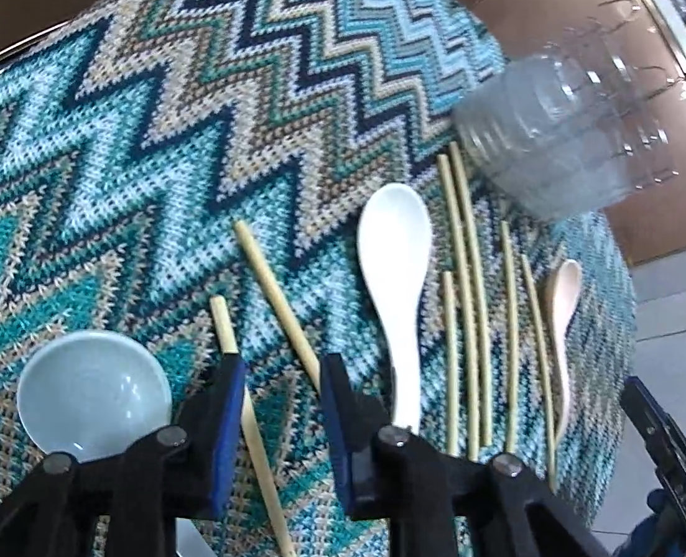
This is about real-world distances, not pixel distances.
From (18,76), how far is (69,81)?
2.5 centimetres

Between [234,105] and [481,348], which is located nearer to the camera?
[234,105]

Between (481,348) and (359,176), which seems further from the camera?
(481,348)

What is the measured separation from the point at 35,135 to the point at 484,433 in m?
0.266

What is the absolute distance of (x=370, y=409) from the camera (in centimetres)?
9.9

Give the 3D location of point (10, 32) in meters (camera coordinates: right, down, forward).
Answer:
(-0.178, -0.139, 0.116)

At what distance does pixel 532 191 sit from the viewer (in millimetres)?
252

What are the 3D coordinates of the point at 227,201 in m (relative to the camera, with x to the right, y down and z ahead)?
(-0.046, -0.031, 0.147)

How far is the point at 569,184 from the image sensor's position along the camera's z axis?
0.235 metres

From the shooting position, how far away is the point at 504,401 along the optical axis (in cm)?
22.1

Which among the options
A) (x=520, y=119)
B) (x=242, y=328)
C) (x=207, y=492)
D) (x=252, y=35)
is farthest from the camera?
(x=520, y=119)

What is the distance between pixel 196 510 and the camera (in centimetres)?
6.3

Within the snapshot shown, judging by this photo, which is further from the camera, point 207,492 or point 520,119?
point 520,119

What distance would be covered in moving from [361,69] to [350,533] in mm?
254

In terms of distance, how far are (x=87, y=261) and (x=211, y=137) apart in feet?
0.243

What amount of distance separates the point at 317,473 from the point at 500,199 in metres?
0.223

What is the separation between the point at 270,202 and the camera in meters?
0.158

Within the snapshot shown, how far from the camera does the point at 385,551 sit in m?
0.153

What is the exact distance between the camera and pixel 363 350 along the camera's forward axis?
0.168 metres

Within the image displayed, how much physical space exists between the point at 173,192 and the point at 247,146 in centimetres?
4.0

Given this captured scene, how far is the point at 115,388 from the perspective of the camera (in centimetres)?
9.8

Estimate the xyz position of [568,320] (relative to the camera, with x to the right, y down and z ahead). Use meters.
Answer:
(0.201, 0.038, 0.294)

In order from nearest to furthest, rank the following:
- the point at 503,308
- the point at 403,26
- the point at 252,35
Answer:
the point at 252,35 < the point at 503,308 < the point at 403,26
